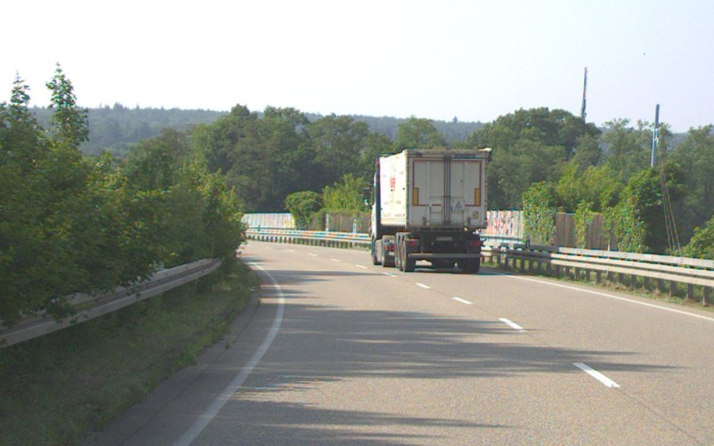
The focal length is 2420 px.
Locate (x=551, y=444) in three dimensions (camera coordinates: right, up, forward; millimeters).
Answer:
(1370, -1548, 17023)

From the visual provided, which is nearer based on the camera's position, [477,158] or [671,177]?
[477,158]

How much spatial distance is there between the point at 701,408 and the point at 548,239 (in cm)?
5885

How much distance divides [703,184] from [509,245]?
7.69 metres

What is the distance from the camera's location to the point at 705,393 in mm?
22400

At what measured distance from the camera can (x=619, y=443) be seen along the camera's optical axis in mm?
17030

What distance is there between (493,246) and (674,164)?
7152 millimetres

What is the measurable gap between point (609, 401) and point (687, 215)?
57.1 meters

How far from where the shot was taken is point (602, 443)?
17.0 meters

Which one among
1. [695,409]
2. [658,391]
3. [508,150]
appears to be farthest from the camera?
[508,150]

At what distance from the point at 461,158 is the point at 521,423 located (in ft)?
178

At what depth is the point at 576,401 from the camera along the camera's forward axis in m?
21.2

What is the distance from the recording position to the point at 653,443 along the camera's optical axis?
17092 mm

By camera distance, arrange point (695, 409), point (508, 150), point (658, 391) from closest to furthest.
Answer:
point (695, 409) → point (658, 391) → point (508, 150)

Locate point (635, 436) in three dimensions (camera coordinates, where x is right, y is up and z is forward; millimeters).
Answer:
(2053, -1561, 17772)

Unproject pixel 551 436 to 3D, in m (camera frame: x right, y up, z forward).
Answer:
(1.42, -1.56, 17.73)

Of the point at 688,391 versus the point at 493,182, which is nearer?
the point at 688,391

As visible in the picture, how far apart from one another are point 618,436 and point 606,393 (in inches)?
178

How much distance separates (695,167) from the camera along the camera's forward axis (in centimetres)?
7793

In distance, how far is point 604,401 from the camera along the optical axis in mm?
21136

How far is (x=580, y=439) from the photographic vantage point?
1737 centimetres

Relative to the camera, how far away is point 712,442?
1737 cm
